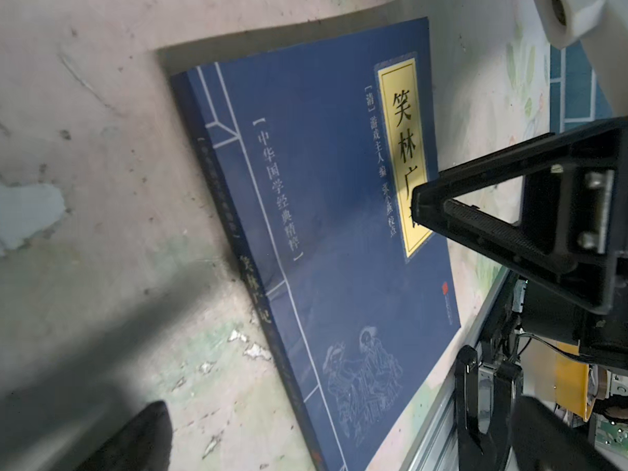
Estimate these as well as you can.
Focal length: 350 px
Please state the horizontal and vertical adjustment that aligns the gripper's axis with the book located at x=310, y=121.
1: left: 9 millimetres, then down: 58 millimetres
2: left: 9 millimetres, then up: 58 millimetres
Answer:
2
How far should I advance the hand so its fingertips are level with the book?
1: 65 millimetres
2: 524 millimetres
3: 261 millimetres
4: 130 millimetres
Answer:
1
